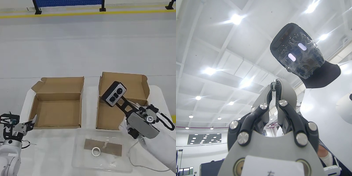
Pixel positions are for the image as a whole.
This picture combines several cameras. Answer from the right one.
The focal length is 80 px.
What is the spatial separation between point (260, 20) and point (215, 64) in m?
2.917

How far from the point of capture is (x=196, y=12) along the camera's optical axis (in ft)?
8.734

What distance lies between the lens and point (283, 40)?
0.947 feet

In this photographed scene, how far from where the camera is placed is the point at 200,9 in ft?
8.641

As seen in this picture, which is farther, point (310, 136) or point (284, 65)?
point (284, 65)

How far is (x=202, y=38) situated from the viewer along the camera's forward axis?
10.682 ft

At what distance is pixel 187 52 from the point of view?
11.815 ft

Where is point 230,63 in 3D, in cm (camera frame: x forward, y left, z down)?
(397.9, 162.2, -120.3)

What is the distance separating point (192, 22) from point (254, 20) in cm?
241.4

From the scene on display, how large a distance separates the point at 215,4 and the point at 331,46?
5300 millimetres

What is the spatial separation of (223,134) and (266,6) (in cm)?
883.7

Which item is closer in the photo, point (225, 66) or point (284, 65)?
point (284, 65)

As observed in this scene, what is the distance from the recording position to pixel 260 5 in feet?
8.001

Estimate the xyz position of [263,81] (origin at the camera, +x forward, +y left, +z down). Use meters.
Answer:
(4.744, -0.018, -0.407)

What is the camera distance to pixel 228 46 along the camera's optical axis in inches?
134.97

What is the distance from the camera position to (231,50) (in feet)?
11.628

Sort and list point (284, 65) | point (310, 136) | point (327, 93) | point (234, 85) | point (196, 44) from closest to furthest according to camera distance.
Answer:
1. point (310, 136)
2. point (327, 93)
3. point (284, 65)
4. point (196, 44)
5. point (234, 85)
